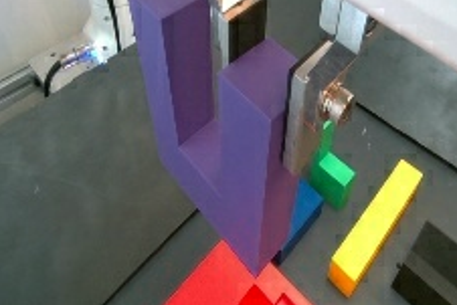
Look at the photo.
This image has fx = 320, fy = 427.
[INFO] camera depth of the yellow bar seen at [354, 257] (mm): 423
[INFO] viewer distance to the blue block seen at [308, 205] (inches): 18.7
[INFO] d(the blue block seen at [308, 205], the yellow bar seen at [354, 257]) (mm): 90
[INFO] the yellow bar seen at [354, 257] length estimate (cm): 20.0
